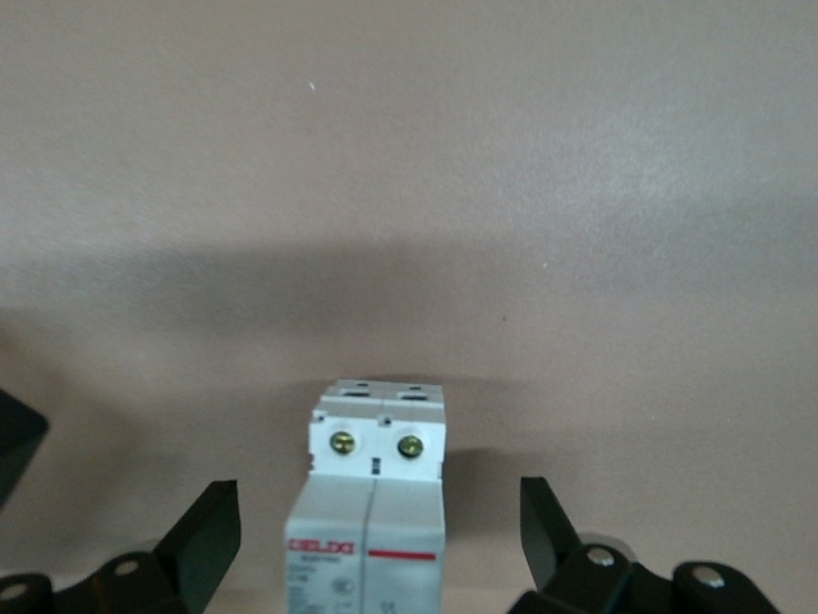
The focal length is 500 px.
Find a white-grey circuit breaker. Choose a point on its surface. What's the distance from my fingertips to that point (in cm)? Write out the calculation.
Where the fingertips would meet: pixel (379, 489), depth ≈ 16.4 cm
White-grey circuit breaker: pixel (364, 540), depth ≈ 11.1 cm
Forward = object depth - fingertip depth = 11.1 - 16.4 = -5.3 cm
Right of the fingertips ≈ 0.0 cm
Down from the fingertips ≈ -0.8 cm
Straight-line distance = √(forward² + right² + down²) = √((-5.3)² + 0.0² + (-0.8)²) = 5.4 cm
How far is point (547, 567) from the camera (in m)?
0.12
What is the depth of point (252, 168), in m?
0.16
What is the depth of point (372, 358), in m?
0.17
